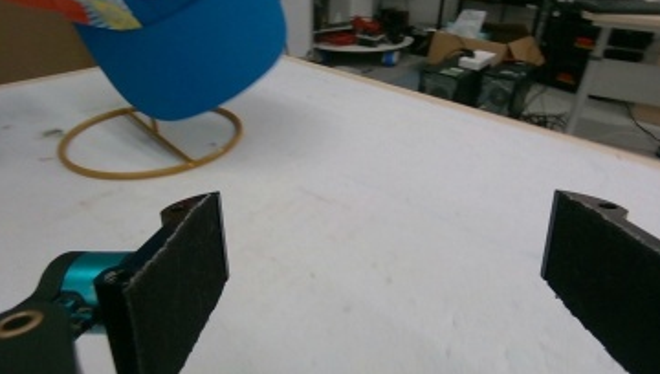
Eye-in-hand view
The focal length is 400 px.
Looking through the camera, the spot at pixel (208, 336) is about 0.20 metres away.
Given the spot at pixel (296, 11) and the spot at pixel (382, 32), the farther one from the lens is the spot at pixel (382, 32).
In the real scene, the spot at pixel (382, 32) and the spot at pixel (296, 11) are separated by 0.78 metres, point to point.
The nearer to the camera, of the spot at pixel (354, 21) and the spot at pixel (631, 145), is the spot at pixel (631, 145).
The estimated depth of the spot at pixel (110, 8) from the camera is 0.28 metres.
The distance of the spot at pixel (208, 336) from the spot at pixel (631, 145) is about 2.32 metres.
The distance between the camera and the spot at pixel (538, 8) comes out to 2.61 metres.
